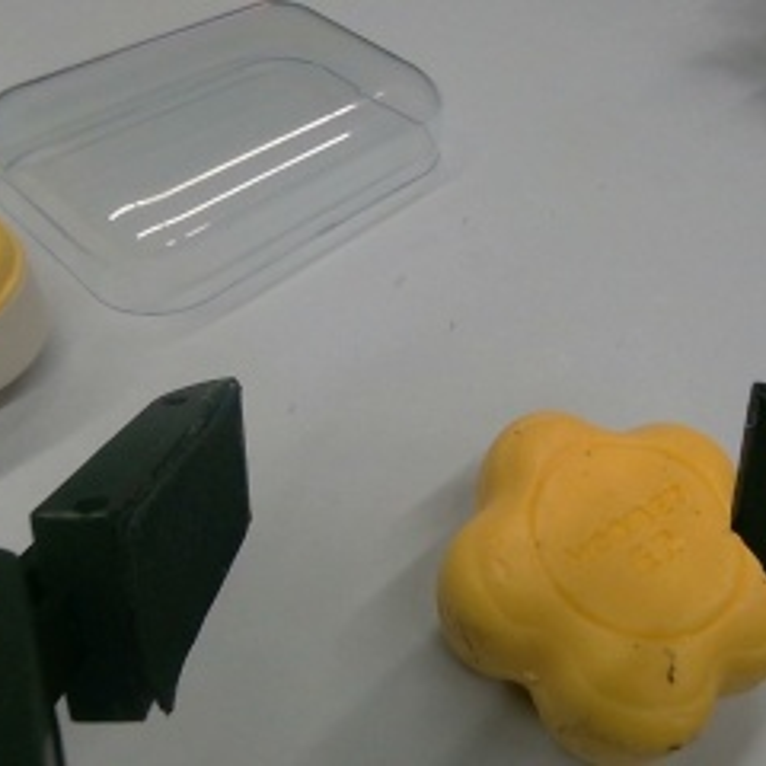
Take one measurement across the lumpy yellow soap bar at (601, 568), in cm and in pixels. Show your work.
Physical size ≈ 5.8 cm
Edges: (497, 441), (714, 705)
Apparent size = √((714 − 497)² + (705 − 441)²) = 342 px
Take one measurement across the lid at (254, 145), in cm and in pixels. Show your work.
Physical size ≈ 15.4 cm
Edges: (24, 225), (432, 85)
Apparent size = √((432 − 24)² + (225 − 85)²) = 431 px
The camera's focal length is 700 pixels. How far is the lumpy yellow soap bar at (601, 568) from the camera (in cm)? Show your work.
Depth = focal length × physical size ÷ apparent size = 700 × 5.8 ÷ 342 = 11.9 cm
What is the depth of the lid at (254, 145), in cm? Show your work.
Depth = focal length × physical size ÷ apparent size = 700 × 15.4 ÷ 431 = 25.0 cm
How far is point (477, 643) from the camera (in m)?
0.120
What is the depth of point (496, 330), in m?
0.195
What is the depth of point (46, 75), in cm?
25.7
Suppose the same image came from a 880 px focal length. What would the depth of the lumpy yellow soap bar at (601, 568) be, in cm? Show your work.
Depth = focal length × physical size ÷ apparent size = 880 × 5.8 ÷ 342 = 14.9 cm
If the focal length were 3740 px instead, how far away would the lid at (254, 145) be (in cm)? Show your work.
Depth = focal length × physical size ÷ apparent size = 3740 × 15.4 ÷ 431 = 133.6 cm
